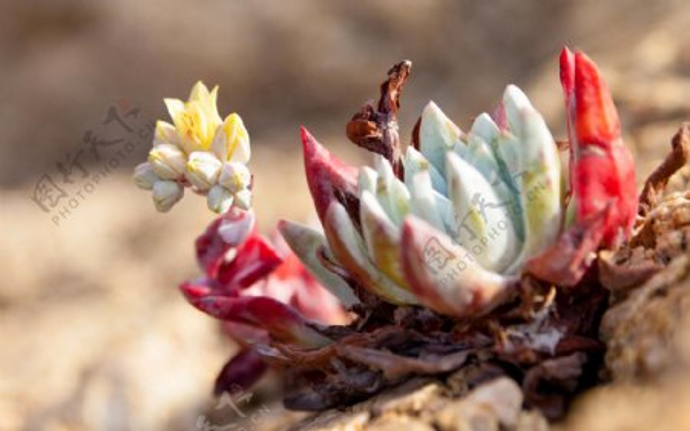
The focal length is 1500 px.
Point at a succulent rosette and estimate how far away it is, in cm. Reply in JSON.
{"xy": [413, 243], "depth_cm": 22.3}
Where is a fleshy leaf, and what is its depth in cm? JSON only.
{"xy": [597, 149], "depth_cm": 23.0}
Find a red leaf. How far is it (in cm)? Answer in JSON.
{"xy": [325, 174], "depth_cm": 25.1}
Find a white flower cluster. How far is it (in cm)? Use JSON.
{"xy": [198, 155], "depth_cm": 26.1}
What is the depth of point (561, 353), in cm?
22.8
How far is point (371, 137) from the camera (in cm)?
25.8
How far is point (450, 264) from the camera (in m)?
0.226
